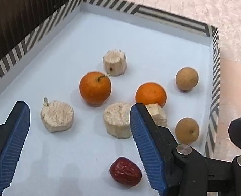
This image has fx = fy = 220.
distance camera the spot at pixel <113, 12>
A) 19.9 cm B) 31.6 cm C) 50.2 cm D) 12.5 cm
B
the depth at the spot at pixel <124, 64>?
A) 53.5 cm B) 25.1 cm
B
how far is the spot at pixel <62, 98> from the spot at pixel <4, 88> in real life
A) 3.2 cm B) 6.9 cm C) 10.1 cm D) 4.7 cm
B
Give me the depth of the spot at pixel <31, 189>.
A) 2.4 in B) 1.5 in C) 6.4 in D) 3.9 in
C
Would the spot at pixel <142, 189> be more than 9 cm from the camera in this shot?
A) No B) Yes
B
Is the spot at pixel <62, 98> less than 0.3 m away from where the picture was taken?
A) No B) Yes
B
